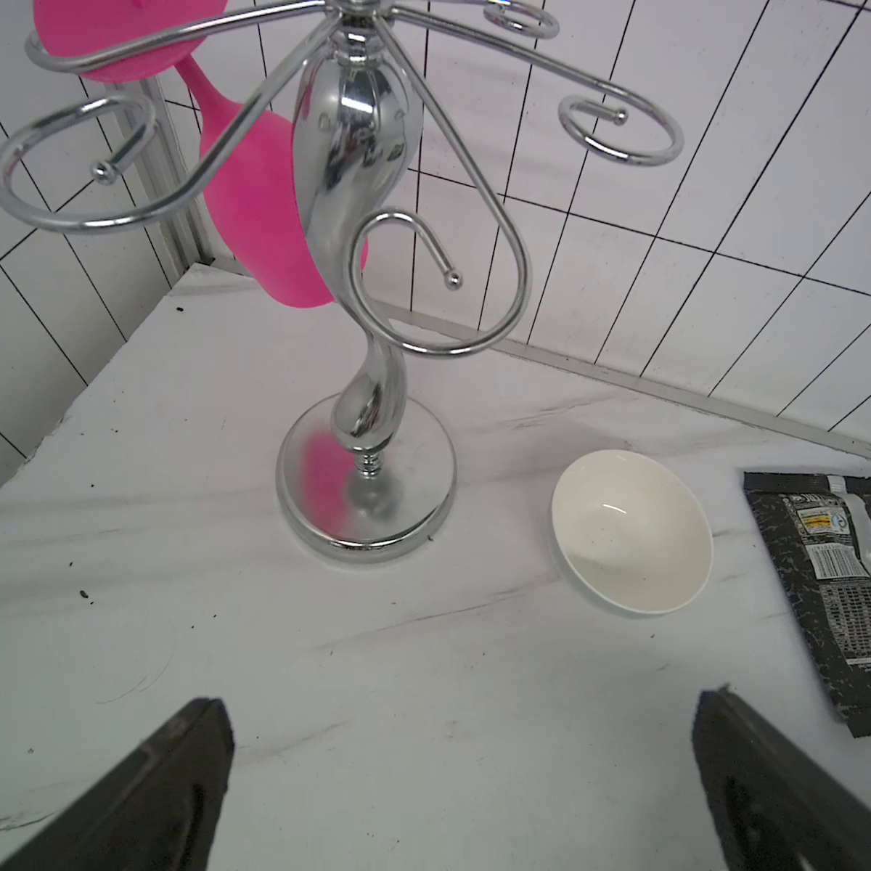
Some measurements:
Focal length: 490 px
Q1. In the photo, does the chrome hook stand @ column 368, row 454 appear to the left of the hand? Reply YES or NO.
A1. YES.

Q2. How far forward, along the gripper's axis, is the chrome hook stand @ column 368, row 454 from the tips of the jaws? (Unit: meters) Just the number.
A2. 0.255

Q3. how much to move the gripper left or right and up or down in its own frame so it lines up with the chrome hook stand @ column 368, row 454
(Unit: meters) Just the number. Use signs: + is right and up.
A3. [-0.059, -0.085]

